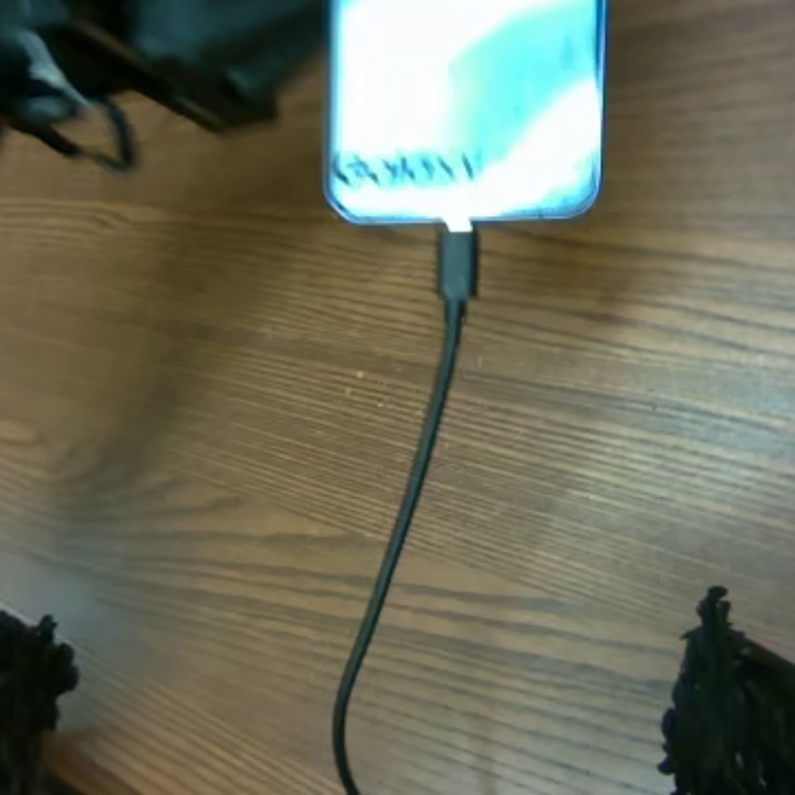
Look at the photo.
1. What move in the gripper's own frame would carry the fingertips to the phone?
right by 2.5 cm, up by 6.9 cm and forward by 13.6 cm
